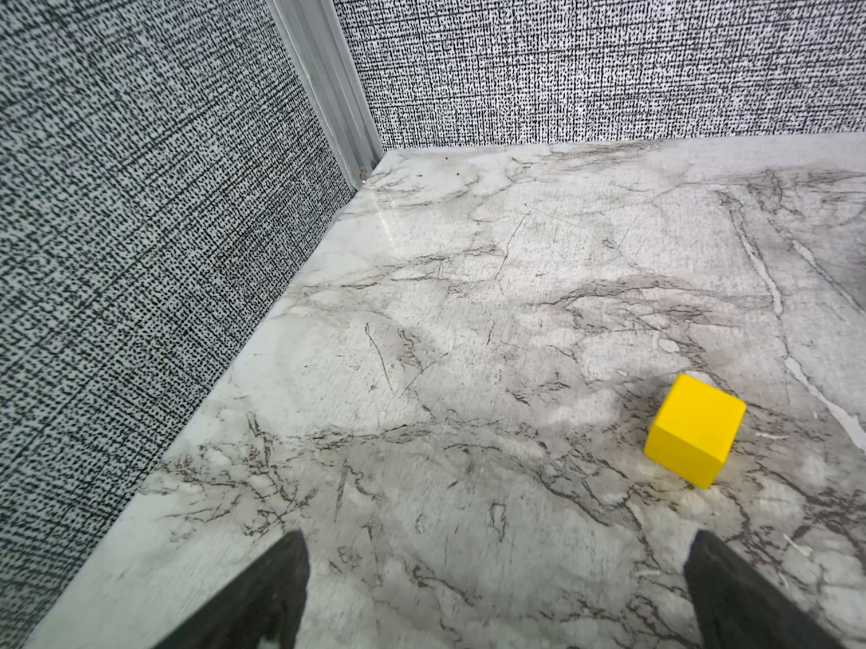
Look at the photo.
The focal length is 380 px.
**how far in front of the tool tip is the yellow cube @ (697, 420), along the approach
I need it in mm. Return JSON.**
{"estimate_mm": 66}

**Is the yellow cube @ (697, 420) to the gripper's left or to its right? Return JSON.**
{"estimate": "right"}

